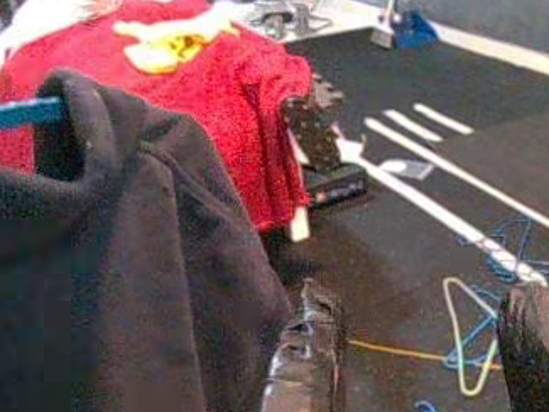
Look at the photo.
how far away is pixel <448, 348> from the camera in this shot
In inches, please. 48.1 inches.
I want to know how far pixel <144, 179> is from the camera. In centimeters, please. 28.9 centimeters.
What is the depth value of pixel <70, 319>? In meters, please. 0.256 meters.
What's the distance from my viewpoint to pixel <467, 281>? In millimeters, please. 1397 millimeters.
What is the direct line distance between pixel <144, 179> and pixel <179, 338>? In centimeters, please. 7.1 centimeters.
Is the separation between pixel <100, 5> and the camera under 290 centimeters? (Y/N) Y.
